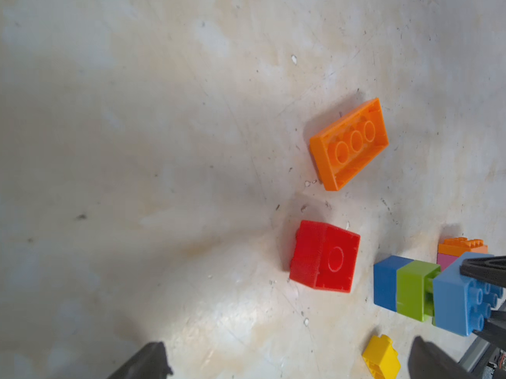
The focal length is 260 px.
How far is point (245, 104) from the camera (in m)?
0.123
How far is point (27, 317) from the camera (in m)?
0.079
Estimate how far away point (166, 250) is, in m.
0.104
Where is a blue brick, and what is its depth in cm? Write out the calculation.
Position in the image: (385, 269)
Edge pixels: (379, 305), (395, 256)
Span in the image = sqrt((395 - 379)^2 + (305 - 256)^2) = 52 px
Physical span: about 3.8 cm
Depth = focal length * physical span / span in the image = 260 * 3.8 / 52 = 19.0 cm
